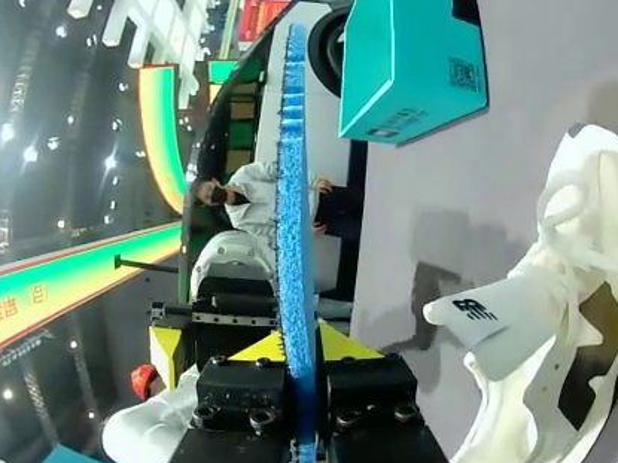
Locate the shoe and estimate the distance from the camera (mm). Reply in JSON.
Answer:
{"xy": [568, 319], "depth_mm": 126}

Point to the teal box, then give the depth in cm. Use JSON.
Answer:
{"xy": [411, 36], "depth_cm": 32.0}

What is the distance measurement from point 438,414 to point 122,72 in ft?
24.228

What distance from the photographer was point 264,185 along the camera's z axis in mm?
2548

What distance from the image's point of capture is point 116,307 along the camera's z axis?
590.8 cm

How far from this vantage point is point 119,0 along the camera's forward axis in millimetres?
4349

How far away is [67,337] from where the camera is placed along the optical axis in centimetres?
450.5

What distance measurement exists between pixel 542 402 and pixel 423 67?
360 millimetres

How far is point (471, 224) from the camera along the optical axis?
0.391 metres

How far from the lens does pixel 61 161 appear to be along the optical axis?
4313 millimetres

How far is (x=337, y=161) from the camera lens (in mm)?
2613

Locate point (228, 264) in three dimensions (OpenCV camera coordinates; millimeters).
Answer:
(-80, 33, 307)

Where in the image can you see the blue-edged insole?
[295, 200]

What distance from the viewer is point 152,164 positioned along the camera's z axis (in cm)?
586.7

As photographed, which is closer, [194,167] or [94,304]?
[194,167]

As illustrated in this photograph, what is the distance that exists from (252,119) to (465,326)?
2.732 meters

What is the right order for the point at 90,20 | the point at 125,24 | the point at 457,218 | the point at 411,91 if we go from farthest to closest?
the point at 125,24 → the point at 90,20 → the point at 457,218 → the point at 411,91

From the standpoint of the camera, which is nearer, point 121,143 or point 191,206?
point 191,206

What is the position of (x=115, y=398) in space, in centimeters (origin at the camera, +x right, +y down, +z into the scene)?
(-445.0, 395.8, 557.8)

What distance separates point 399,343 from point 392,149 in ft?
1.468
